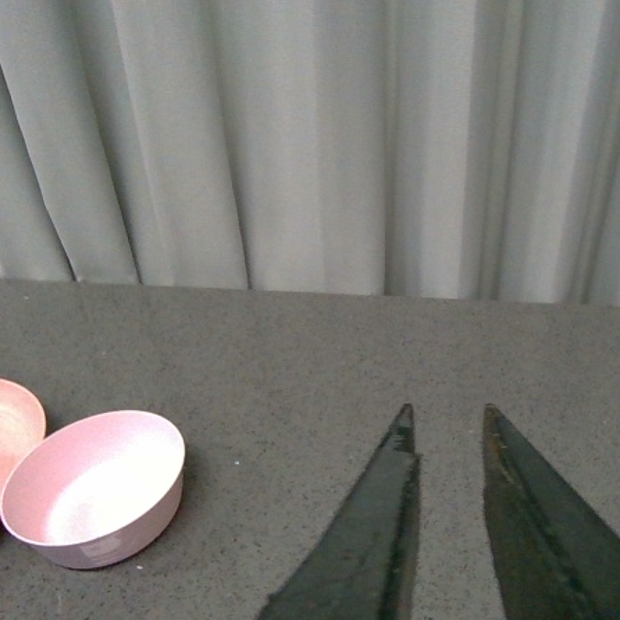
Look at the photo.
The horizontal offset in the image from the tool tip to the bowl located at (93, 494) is 24 centimeters to the left.
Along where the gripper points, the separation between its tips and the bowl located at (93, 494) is 22 centimeters.
